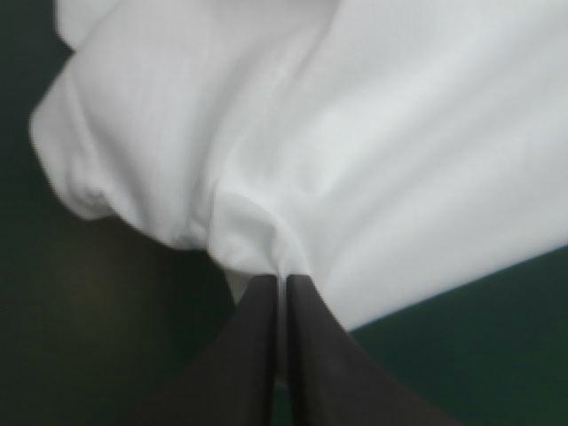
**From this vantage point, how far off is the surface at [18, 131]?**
About 18.2 centimeters.

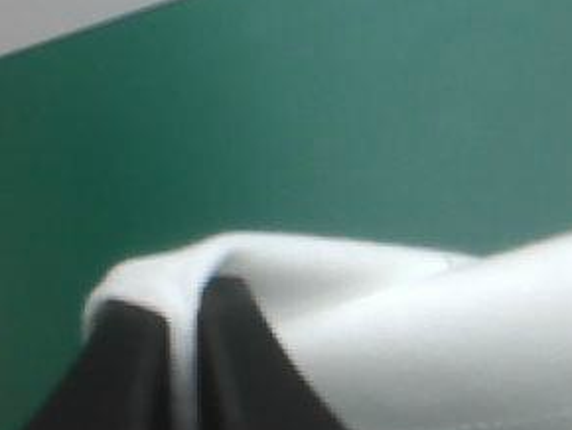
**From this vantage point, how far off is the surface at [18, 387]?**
About 46.7 centimeters.

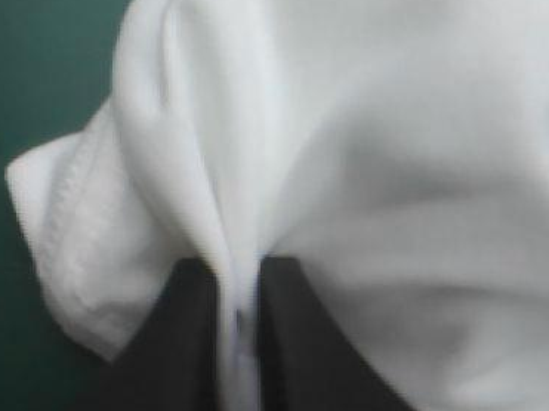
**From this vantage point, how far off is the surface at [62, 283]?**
About 12.0 centimeters.

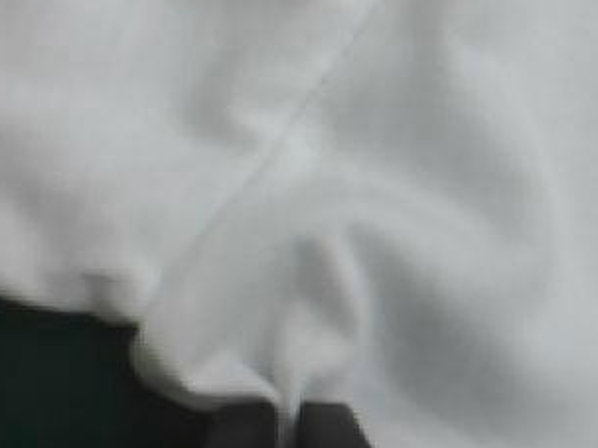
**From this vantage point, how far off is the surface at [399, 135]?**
About 12.8 centimeters.

